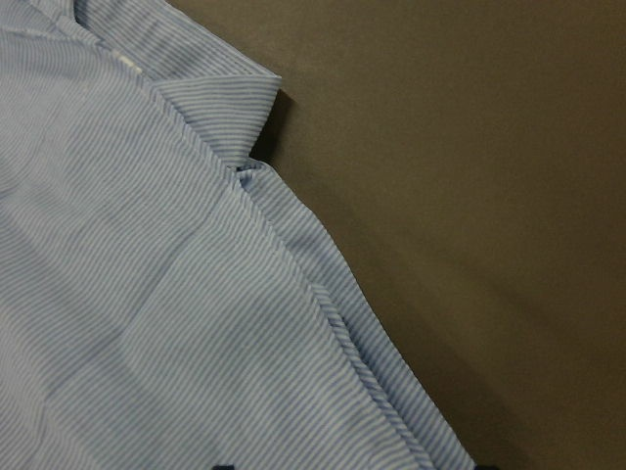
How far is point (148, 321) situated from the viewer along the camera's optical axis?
20.2 centimetres

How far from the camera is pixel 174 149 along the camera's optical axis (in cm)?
20.9

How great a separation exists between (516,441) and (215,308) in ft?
0.420

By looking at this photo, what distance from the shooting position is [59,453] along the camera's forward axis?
0.645 ft

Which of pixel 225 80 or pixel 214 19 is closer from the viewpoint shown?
pixel 225 80

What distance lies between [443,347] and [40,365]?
17.9 cm

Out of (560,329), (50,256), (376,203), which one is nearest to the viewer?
(560,329)

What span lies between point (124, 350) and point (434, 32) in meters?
0.201

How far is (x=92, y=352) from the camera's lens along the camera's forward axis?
0.669ft

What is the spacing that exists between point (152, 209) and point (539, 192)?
6.63 inches

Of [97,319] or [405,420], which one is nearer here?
[405,420]

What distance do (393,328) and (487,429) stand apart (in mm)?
51

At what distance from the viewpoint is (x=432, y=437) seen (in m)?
0.170

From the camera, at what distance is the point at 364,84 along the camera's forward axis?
209 millimetres

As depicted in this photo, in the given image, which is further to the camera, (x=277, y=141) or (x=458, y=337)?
(x=277, y=141)

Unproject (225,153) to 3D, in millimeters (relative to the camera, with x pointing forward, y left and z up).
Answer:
(204, 40, 36)

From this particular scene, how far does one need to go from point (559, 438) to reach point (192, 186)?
0.179m

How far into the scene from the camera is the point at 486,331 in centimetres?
17.8

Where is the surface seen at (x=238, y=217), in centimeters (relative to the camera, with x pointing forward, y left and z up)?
(19.4, 3.3, 0.7)

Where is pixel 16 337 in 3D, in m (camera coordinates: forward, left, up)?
(0.212, 0.140, -0.049)

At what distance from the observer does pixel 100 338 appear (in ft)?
0.678

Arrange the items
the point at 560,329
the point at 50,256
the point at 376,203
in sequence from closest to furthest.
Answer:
the point at 560,329, the point at 376,203, the point at 50,256

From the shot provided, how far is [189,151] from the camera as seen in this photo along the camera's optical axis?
206 mm
